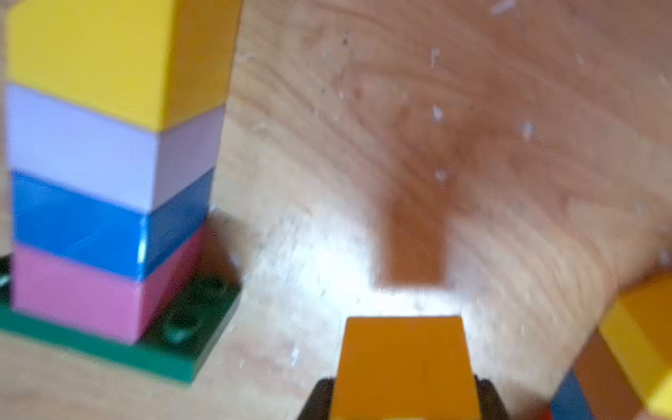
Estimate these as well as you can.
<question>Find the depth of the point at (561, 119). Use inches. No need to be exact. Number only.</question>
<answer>4</answer>
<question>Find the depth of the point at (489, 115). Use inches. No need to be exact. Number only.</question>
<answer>4</answer>
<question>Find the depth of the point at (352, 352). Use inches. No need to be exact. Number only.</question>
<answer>4</answer>
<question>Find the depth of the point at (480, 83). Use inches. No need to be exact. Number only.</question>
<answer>4</answer>
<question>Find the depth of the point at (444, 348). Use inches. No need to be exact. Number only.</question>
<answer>4</answer>
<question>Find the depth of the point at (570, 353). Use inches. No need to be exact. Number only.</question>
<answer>5</answer>
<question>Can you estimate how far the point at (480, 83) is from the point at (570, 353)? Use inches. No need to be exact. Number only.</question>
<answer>4</answer>
